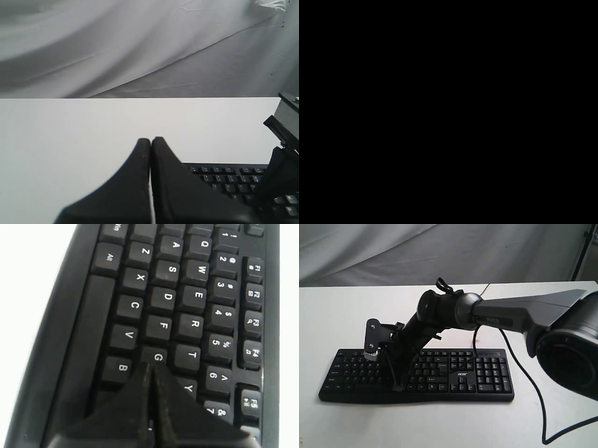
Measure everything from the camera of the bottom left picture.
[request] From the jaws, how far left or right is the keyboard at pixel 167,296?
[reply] Probably 10 millimetres to the right.
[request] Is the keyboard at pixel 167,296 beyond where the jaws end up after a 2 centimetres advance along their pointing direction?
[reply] Yes
